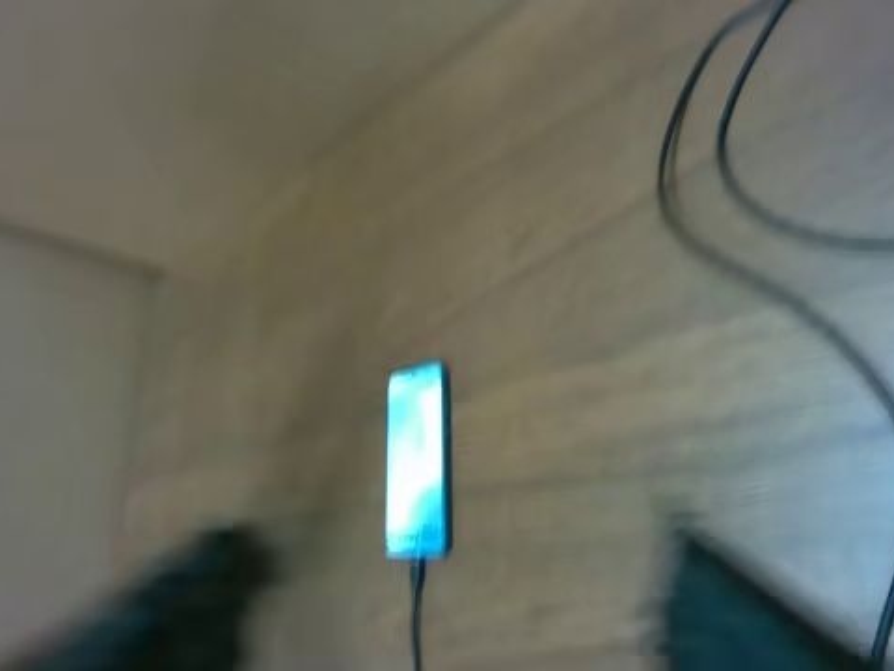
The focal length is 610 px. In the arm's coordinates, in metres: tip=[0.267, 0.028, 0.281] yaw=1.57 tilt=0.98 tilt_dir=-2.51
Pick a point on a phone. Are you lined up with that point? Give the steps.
Phone: pixel (416, 457)
Going straight down, the gripper lands at: (848, 534)
Error right in the picture: about -0.316 m
Error up in the picture: about 0.060 m
Picture right, in the arm's axes = (cos(yaw), sin(yaw)) = (cos(1.57), sin(1.57)) = (0.001, 1.000)
Picture up, in the arm's axes = (-sin(yaw), cos(yaw)) = (-1.000, 0.001)
Move = error right * picture right + error up * picture up = -0.316 * (0.001, 1.000) + 0.060 * (-1.000, 0.001) = (-0.060, -0.316) m
Goal = tip + move = (0.267, 0.028) + (-0.060, -0.316) = (0.207, -0.288) m
Length of the move = sqrt((-0.060)^2 + (-0.316)^2) = 0.322 m
Lined up (within 0.02 m)? 0.322 >= 0.02, so no
